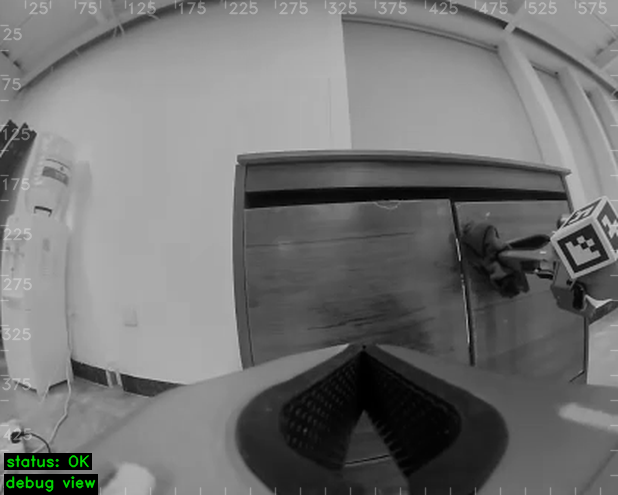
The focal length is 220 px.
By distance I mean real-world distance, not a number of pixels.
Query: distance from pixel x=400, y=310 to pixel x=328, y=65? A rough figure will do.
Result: Approximately 51 in
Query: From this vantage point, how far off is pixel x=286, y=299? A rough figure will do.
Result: Approximately 13 in
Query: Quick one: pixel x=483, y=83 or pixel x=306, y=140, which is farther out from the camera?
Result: Pixel x=483, y=83
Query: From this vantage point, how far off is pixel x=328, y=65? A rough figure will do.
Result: Approximately 40 in
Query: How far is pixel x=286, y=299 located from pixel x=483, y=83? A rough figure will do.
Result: Approximately 83 in
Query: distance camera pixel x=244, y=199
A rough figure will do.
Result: Approximately 14 in
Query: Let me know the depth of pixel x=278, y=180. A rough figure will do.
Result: Approximately 14 in
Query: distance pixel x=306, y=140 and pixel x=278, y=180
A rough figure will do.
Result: Approximately 28 in
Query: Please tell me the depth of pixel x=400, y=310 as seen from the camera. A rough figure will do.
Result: Approximately 13 in
